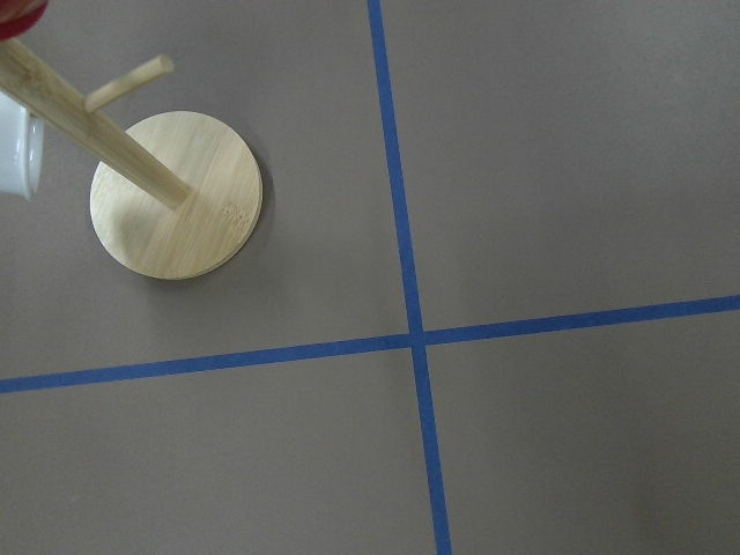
### Let me know whether pixel column 139, row 275 is farther from the camera than 69 cm. Return a boolean.
false

### I'm trying to tell which is farther from the camera, pixel column 86, row 98 or pixel column 74, row 263.
pixel column 74, row 263

### I'd like the distance from the camera to pixel column 546, row 380. Roughly is fine.
roughly 36 cm

### Estimate the real-world distance between pixel column 546, row 350 and pixel column 74, row 263. Roughly is fine.
roughly 34 cm

### Along the viewing direction, how far away is pixel column 293, row 340? Roughly is fine.
roughly 38 cm

